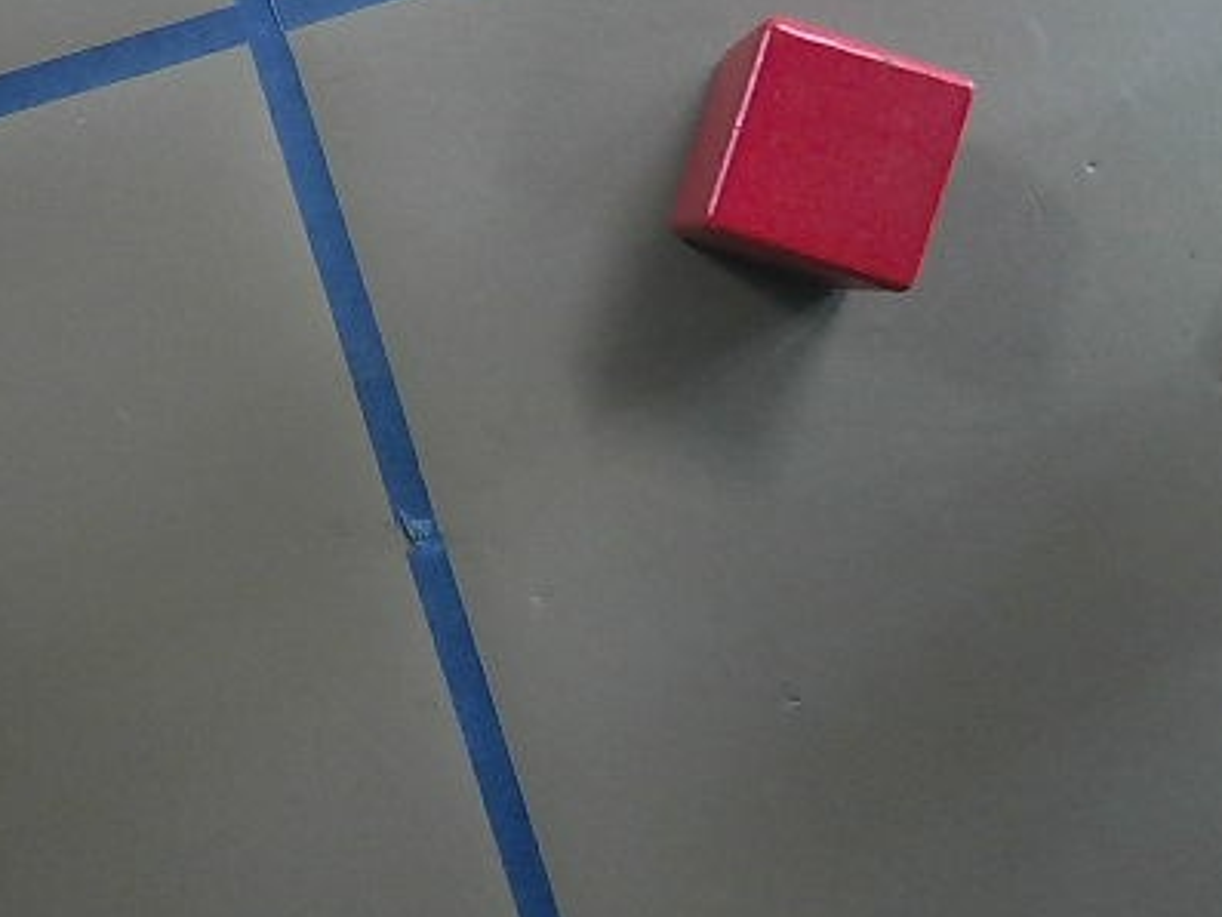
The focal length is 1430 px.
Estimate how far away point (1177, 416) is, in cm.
36.2
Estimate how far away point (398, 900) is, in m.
0.354
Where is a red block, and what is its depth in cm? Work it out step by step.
Location: (820, 167)
Endpoints: (704, 119), (943, 191)
Size in the image = √((943 - 704)² + (191 - 119)²) = 250 px
Actual size ≈ 5.6 cm
Distance = focal length · actual size / size in the image = 1430 · 5.6 / 250 = 32.0 cm
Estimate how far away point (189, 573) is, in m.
0.352
